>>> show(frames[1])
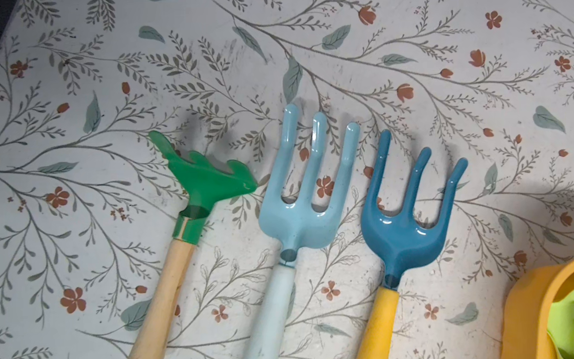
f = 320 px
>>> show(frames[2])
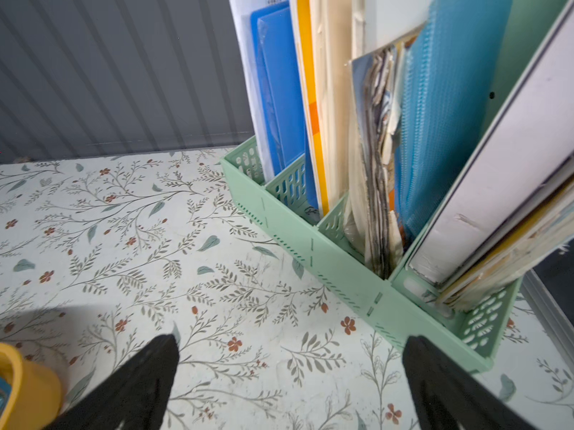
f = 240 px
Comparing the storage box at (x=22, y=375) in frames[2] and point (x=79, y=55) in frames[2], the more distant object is point (x=79, y=55) in frames[2].
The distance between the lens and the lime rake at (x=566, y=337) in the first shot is 19.9 centimeters.
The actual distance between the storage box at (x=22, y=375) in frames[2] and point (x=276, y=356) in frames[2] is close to 22.7 centimeters.
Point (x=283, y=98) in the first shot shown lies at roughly 28.2 centimeters from the camera.
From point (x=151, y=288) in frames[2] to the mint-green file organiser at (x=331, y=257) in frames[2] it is 24.1 centimeters.
